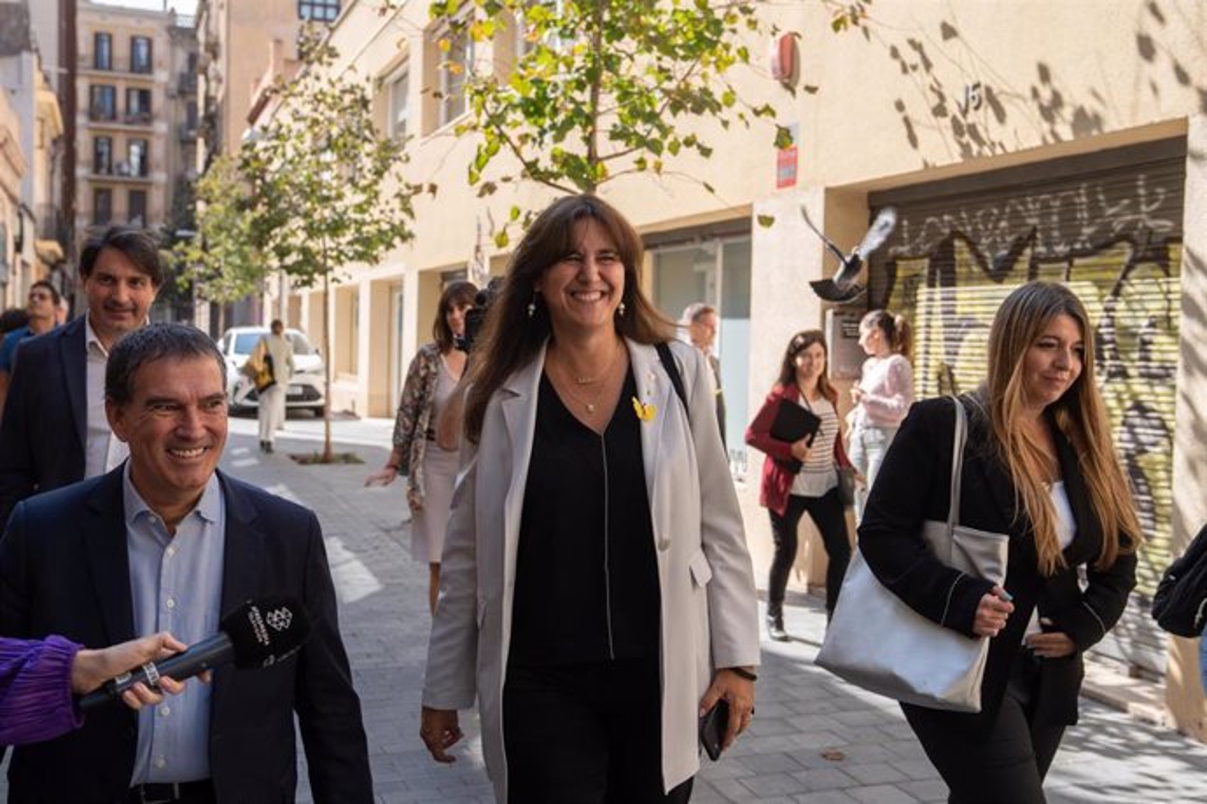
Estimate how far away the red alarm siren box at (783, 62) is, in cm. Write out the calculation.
Endpoints: (785, 32), (785, 86)
Physical size ≈ 39.2 cm
Size in the image = 86 - 32 = 54 px
Focal length ≈ 1320 px
Depth = focal length * physical size / size in the image = 1320 * 39.2 / 54 = 958.2 cm
